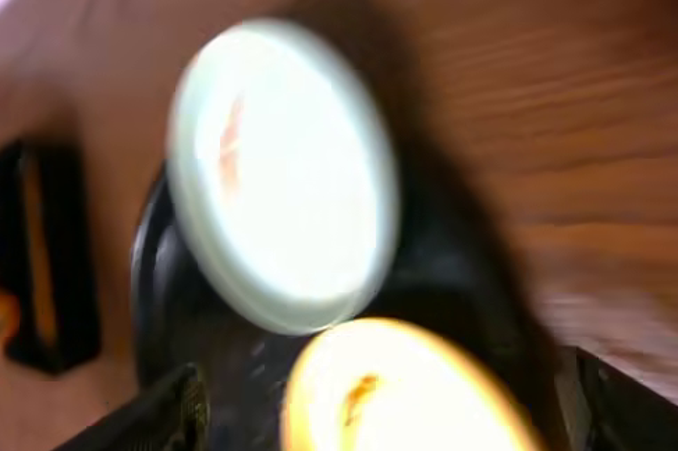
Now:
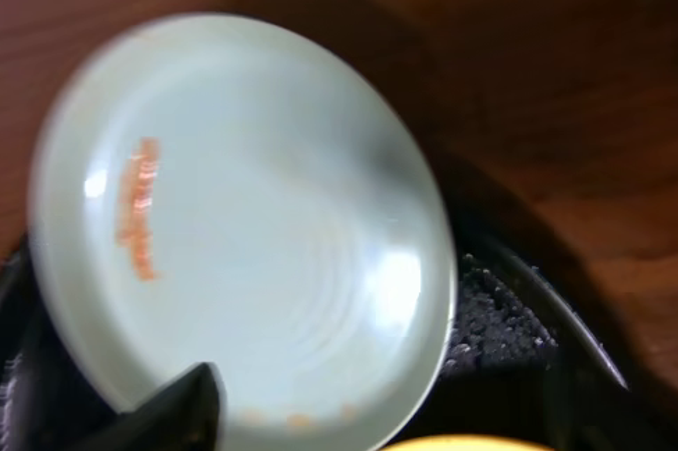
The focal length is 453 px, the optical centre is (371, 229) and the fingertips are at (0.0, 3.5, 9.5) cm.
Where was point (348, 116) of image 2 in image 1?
[338, 107]
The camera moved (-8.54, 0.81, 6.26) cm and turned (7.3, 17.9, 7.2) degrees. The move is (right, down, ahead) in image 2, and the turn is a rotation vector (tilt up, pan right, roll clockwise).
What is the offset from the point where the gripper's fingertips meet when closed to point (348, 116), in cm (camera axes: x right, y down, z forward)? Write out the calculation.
In image 1: (338, 107)
Lens distortion: small
Corrected for the turn = (338, 107) rotated by (-7.3, -17.9, -7.2) degrees = (178, 175)
Shift in x = 178 - 348 = -170 px
Pixels from centre = 178 - 371 = -193 px
Depth = (focal length * move right - pixels from centre * move ahead) / shift = (453 * (-8.54) - (-193) * 6.26) / (-170) = (-3868.62 - (-1208.18)) / (-170) = -2660.44 / (-170) = 15.6 cm
Right of the camera = (x - centre x) * depth / focal length = (348 - 371) * 15.6 / 453 = -0.8 cm
Down from the camera = (y - centre y) * depth / focal length = (116 - 229) * 15.6 / 453 = -3.9 cm
From the fingertips = (right, down, depth) - fingertips = (-0.8, -3.9, 15.6) - (0.0, 3.5, 9.5) = (-0.8, -7.4, 6.1) cm
Between the fingers? no
